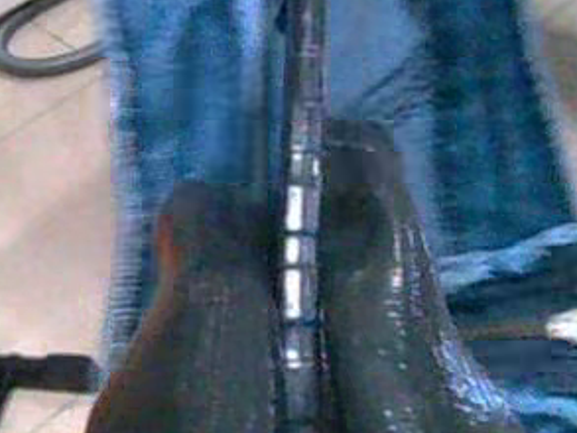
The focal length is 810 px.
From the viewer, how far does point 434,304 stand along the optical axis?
7.3 cm

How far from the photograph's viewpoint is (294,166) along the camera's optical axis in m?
0.081

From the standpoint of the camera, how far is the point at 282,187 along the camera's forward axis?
0.081 meters

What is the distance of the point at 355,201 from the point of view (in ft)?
0.268

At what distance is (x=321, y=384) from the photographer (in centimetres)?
6.9

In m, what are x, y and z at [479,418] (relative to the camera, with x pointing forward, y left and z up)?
(0.065, -0.015, -0.015)

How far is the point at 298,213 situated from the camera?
78 millimetres

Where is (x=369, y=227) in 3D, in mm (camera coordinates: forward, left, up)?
(78, -8, -1)

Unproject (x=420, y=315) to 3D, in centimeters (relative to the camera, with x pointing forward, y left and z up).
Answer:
(7.1, -1.1, -0.8)

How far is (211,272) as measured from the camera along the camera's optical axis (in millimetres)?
72

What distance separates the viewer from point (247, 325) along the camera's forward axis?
6.9 centimetres

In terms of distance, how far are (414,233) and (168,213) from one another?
0.024 meters

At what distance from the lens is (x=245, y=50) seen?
121mm
